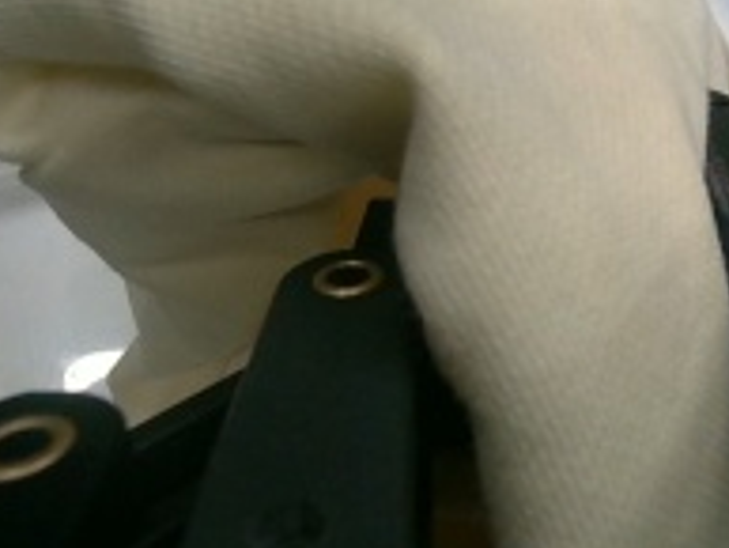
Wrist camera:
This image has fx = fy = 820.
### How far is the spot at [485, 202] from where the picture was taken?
About 72 mm.

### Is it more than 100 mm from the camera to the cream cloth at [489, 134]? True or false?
False.

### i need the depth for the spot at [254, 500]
About 59 mm.

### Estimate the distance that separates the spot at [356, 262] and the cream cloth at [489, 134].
About 22 mm.

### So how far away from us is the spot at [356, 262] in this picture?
About 87 mm.

